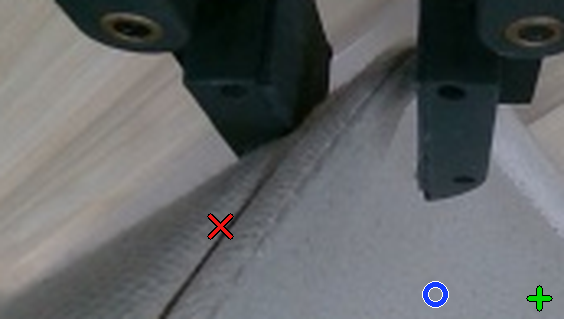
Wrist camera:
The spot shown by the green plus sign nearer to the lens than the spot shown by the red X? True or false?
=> false
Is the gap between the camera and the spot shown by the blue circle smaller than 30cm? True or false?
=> true
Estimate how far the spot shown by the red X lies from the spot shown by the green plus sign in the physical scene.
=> roughly 10.5cm
